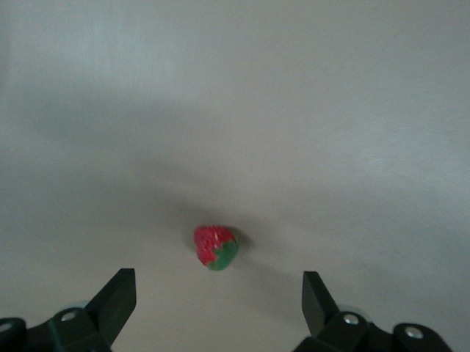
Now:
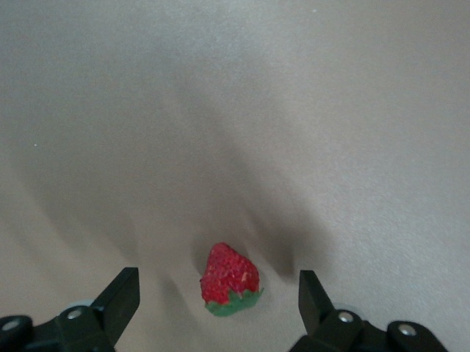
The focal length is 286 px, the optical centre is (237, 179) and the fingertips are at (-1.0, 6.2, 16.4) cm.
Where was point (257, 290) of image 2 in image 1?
[234, 240]
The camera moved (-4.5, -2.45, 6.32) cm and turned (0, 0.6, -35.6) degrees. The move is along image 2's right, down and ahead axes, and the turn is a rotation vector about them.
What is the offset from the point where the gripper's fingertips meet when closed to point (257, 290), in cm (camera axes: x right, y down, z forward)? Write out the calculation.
In image 1: (234, 240)
Lens distortion: small
Without the rotation = (234, 240) rotated by (0, -0.6, 35.6) degrees = (196, 226)
Parallax in y = 226 − 290 = -64 px
Pixels from centre = 226 − 179 = 47 px
Depth = (focal length × move down − pixels from centre × move ahead) / parallax = (286 × (-2.45) − 47 × 6.32) / (-64) = (-700.7 − 297.04) / (-64) = -997.74 / (-64) = 15.6 cm
Right of the camera = (x − centre x) × depth / focal length = (257 − 237) × 15.6 / 286 = 1.1 cm
Down from the camera = (y − centre y) × depth / focal length = (290 − 179) × 15.6 / 286 = 6.1 cm
From the fingertips = (right, down, depth) − fingertips = (1.1, 6.1, 15.6) − (-1.0, 6.2, 16.4) = (2.1, -0.1, -0.8) cm
Would the fingertips close on that exact spot? maybe
